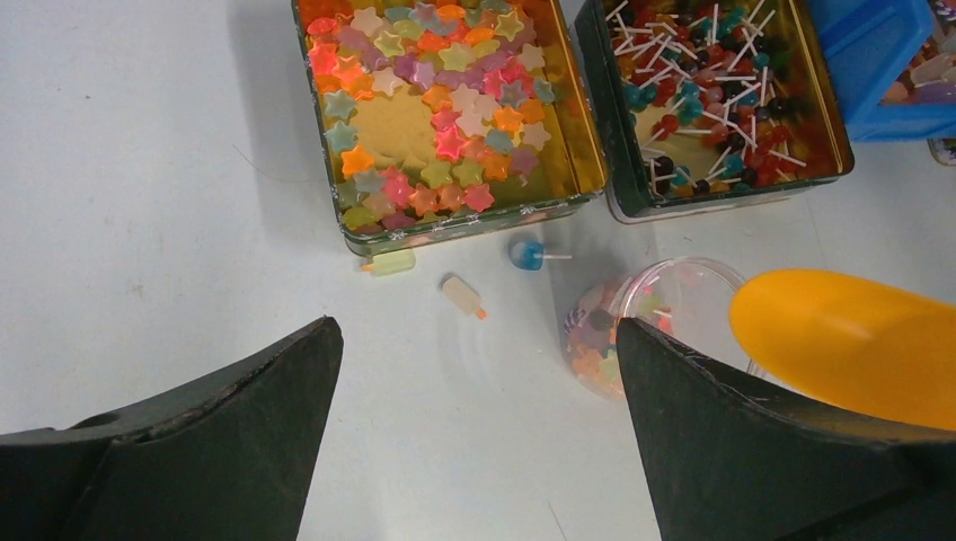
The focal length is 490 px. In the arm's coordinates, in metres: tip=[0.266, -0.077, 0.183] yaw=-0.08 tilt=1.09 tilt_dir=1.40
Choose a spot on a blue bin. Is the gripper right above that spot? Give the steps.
Blue bin: at (870, 30)
Going straight down, the gripper lands at: (429, 351)
Offset right in the image ≈ 0.291 m
Offset up in the image ≈ 0.215 m
Image right, in the arm's axes = (cos(yaw), sin(yaw)) = (cos(-0.08), sin(-0.08)) = (0.997, -0.080)
Image up, in the arm's axes = (-sin(yaw), cos(yaw)) = (0.080, 0.997)
Move = offset right · image right + offset up · image up = 0.291 · (0.997, -0.080) + 0.215 · (0.080, 0.997) = (0.307, 0.191) m
Goal = tip + move = (0.266, -0.077) + (0.307, 0.191) = (0.573, 0.114) m
Length of the move = √(0.307² + 0.191²) = 0.362 m
Lined up (within 0.02 m)? 0.362 ≥ 0.02, so no
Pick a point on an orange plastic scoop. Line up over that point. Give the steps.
Orange plastic scoop: at (844, 335)
Going straight down, the gripper lands at: (429, 351)
Offset right in the image ≈ 0.181 m
Offset up in the image ≈ 0.003 m
Image right, in the arm's axes = (cos(yaw), sin(yaw)) = (cos(-0.08), sin(-0.08)) = (0.997, -0.080)
Image up, in the arm's axes = (-sin(yaw), cos(yaw)) = (0.080, 0.997)
Move = offset right · image right + offset up · image up = 0.181 · (0.997, -0.080) + 0.003 · (0.080, 0.997) = (0.181, -0.011) m
Goal = tip + move = (0.266, -0.077) + (0.181, -0.011) = (0.447, -0.088) m
Length of the move = √(0.181² + (-0.011)²) = 0.181 m
Already lined up (within 0.02 m)? 0.181 ≥ 0.02, so no
